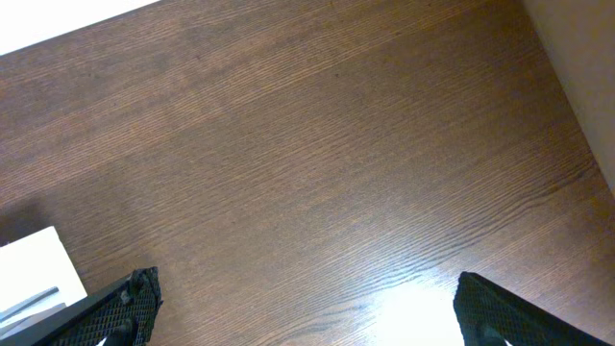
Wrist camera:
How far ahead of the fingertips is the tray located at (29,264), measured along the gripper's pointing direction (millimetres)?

167 millimetres.

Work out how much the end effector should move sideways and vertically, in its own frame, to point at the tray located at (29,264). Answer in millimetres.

275 millimetres to the left; 141 millimetres down.

